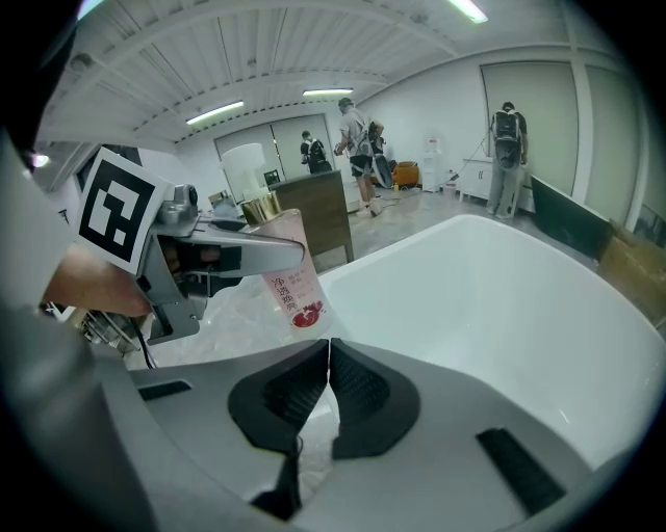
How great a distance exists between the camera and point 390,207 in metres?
2.391

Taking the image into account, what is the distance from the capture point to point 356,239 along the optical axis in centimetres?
169.3

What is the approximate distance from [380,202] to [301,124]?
142.85 inches

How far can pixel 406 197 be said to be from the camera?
2748mm

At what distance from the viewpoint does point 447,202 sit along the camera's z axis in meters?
2.227

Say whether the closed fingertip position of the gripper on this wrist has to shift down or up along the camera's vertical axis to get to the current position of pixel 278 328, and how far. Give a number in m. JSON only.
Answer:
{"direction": "down", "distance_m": 0.377}

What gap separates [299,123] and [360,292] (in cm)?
546.1

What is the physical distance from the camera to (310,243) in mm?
1115

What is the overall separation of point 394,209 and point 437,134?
6.896 feet

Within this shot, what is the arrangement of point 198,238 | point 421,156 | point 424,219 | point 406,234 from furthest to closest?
1. point 421,156
2. point 424,219
3. point 406,234
4. point 198,238

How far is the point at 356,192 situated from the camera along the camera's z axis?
7.867ft

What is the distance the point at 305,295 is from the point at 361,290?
0.199 metres

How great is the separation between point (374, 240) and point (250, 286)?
1308 millimetres

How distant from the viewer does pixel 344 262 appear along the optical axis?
1368mm

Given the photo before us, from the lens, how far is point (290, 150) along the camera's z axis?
13.211 feet

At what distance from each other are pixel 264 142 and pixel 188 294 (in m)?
5.368

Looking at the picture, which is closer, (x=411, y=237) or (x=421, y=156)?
(x=411, y=237)

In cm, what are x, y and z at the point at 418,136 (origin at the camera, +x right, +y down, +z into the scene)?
(188.3, -282.5, 268.2)

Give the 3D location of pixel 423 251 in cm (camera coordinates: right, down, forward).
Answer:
(25.1, -3.3, 40.9)

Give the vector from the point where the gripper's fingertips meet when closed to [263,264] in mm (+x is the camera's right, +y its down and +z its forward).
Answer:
(-58, -52, 33)

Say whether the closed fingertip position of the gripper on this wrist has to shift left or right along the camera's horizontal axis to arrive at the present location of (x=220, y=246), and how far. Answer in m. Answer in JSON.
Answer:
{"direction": "left", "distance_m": 0.091}

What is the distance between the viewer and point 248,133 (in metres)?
3.417

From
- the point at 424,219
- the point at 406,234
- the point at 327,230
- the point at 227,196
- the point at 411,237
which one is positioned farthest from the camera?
the point at 227,196

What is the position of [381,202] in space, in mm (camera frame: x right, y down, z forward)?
(869, -1131, 2721)

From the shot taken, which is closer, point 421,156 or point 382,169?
point 382,169

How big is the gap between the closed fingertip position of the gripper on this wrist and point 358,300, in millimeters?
265
